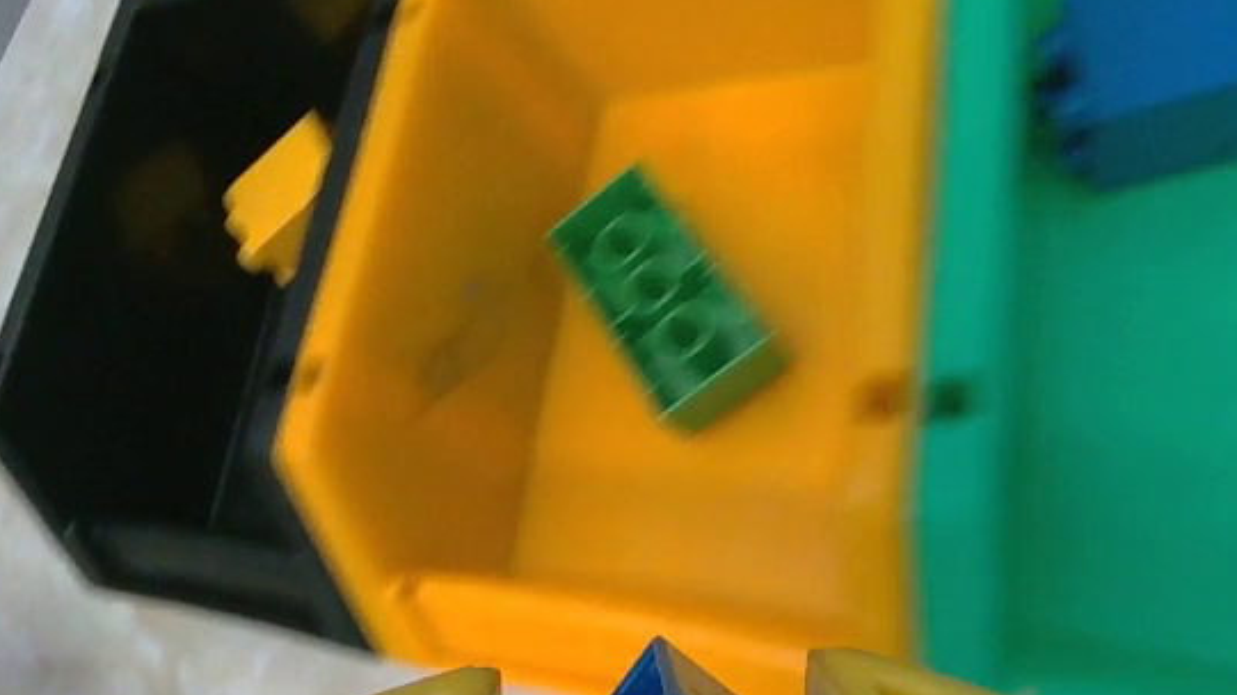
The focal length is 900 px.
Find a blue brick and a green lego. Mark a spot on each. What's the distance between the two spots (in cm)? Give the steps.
Blue brick: at (1178, 65), depth ~ 16.9 cm
Green lego: at (700, 346), depth ~ 20.8 cm
Gap across the image ~ 10.1 cm
Depth gap = 20.8 - 16.9 = 3.9 cm
Distance = sqrt(gap across the image**2 + depth gap**2) = sqrt(10.1**2 + 3.9**2) = 10.8 cm
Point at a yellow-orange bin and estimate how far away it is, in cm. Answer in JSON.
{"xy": [705, 3], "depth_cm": 22.4}
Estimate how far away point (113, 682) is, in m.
0.30
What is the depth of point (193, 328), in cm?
28.9
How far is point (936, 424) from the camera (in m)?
0.12
